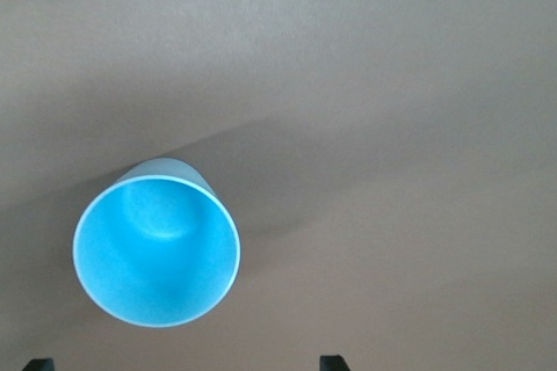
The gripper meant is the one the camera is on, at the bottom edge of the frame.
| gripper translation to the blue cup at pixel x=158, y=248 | 3cm to the left, 2cm up, 12cm forward |
